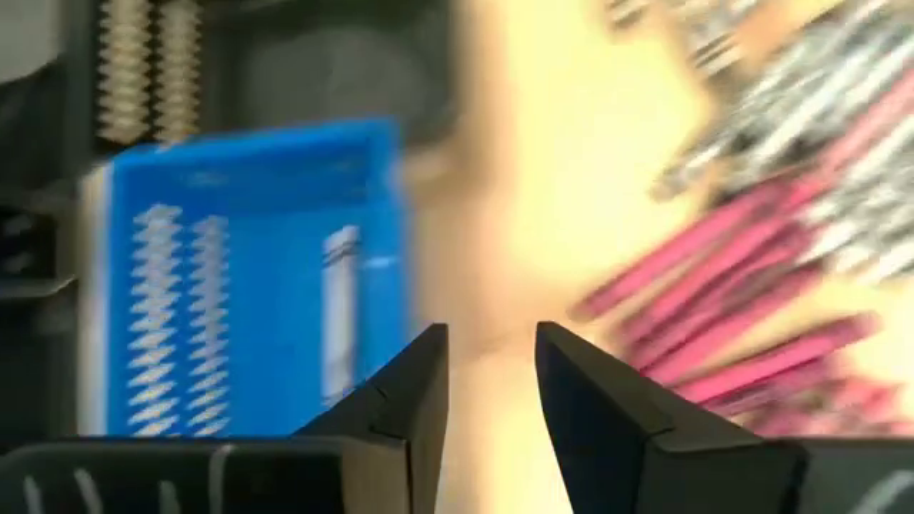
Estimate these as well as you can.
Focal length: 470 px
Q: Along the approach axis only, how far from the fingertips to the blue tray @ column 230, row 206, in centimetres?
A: 10
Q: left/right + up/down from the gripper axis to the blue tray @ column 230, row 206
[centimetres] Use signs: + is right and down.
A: (-11, -1)
